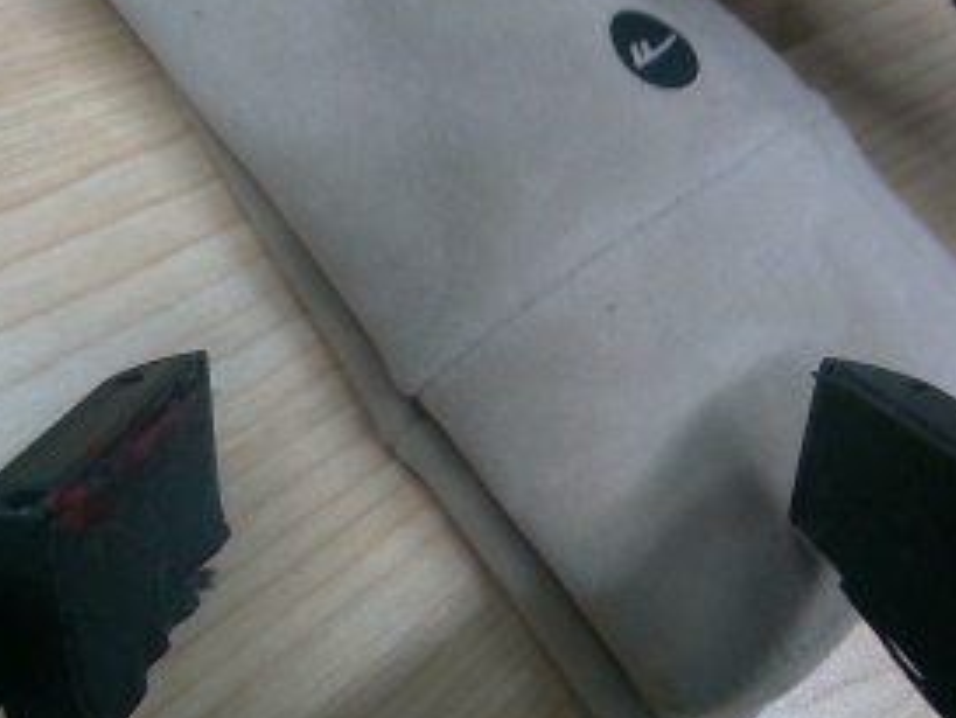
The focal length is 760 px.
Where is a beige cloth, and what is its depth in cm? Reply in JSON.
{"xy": [583, 246], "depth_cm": 9.7}
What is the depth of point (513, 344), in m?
0.093
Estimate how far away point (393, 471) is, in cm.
11.3
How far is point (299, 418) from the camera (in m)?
0.113
